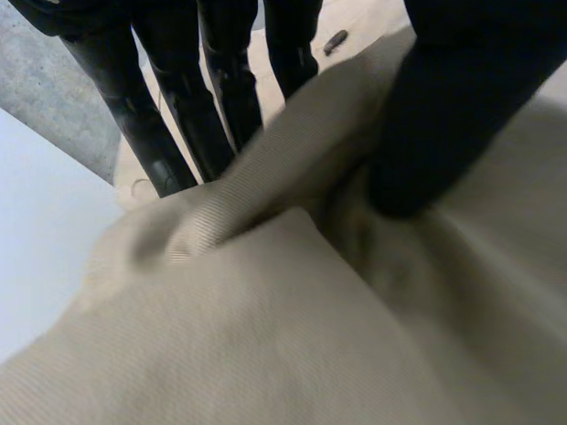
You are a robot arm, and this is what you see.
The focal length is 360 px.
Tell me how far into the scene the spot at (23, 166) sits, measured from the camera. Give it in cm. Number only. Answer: 41.2
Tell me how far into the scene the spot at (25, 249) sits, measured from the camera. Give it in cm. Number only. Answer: 36.8
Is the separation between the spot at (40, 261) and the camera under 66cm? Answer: yes
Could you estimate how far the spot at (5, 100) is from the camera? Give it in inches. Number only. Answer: 17.2
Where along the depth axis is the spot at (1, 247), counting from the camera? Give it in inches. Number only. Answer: 14.2
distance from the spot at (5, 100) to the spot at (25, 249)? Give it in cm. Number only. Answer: 20.5
